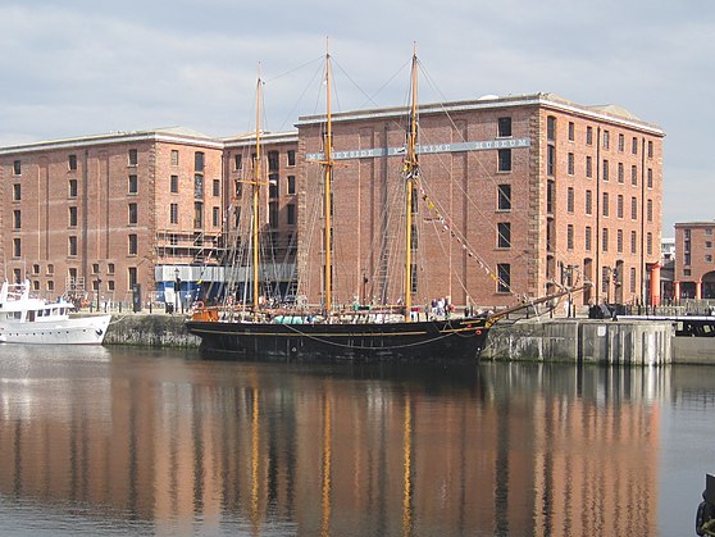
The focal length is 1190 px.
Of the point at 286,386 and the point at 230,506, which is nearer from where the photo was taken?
the point at 230,506

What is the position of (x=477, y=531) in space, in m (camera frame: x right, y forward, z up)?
(2.58, 25.46, -5.65)

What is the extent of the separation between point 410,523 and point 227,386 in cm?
3578

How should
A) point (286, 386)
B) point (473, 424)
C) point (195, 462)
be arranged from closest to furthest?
point (195, 462) → point (473, 424) → point (286, 386)

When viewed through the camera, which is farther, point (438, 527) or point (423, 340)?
point (423, 340)

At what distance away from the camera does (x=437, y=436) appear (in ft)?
135

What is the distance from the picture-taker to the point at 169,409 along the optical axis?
162ft

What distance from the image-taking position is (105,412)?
48087 millimetres

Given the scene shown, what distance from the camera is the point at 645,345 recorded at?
247ft

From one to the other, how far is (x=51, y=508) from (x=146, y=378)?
37.9m

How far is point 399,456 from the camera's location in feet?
118

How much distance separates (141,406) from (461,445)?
55.6 feet

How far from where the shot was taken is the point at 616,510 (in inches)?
1099

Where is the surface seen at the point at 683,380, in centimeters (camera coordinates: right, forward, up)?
(1837, 6693, -628)

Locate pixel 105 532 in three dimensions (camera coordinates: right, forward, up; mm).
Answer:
(-5376, 25261, -5635)

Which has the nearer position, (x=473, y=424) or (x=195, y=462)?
(x=195, y=462)

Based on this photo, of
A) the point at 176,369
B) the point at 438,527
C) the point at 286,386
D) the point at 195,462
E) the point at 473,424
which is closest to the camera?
the point at 438,527

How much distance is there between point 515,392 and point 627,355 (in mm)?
19173

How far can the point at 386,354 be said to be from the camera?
78.7 m

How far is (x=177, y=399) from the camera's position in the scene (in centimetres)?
5387

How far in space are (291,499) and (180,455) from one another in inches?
315

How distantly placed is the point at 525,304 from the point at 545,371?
250 inches

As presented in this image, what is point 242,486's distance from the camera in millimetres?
30746
